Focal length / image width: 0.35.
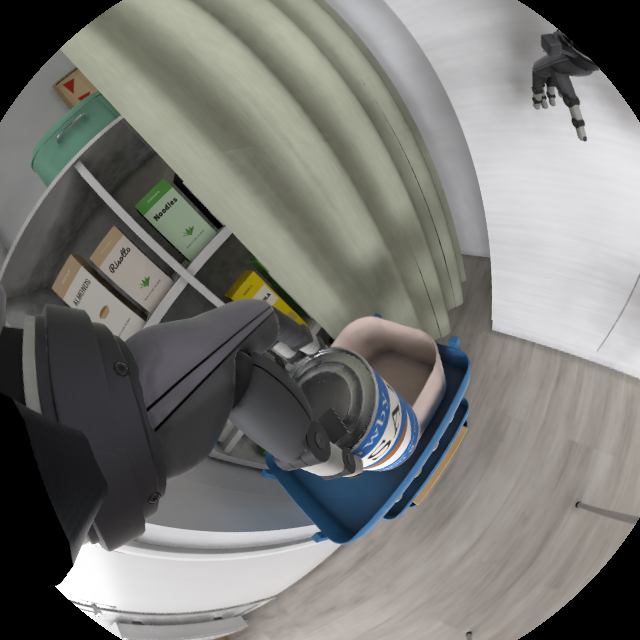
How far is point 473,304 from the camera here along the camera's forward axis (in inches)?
44.44

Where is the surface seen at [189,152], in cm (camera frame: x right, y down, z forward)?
(-20.9, -26.8, 25.0)

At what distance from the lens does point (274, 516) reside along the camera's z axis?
412 mm

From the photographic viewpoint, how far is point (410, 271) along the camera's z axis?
0.811m

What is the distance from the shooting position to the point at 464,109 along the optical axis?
0.973 ft

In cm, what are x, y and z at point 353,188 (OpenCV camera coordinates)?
(7.9, -30.9, 46.8)

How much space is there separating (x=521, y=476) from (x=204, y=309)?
141.9 cm

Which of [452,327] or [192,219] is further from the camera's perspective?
[452,327]

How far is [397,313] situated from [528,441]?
33.32 inches

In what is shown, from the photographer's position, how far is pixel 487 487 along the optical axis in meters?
0.575

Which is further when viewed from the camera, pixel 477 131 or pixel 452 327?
pixel 452 327

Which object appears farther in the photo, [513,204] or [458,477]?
[458,477]

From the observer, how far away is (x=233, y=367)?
67 millimetres

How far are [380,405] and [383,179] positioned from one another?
656 mm

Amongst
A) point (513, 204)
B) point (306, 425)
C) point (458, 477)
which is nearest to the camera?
point (306, 425)

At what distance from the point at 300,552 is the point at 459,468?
727mm

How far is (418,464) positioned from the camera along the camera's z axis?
28.3cm

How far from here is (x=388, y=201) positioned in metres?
0.617

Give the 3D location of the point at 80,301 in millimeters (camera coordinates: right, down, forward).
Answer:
(-483, -37, 272)

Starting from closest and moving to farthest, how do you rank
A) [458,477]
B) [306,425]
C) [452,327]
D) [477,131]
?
[306,425] < [477,131] < [458,477] < [452,327]

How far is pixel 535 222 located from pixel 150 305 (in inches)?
39.77

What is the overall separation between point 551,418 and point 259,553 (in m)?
1.191

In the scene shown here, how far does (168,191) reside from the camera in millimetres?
340
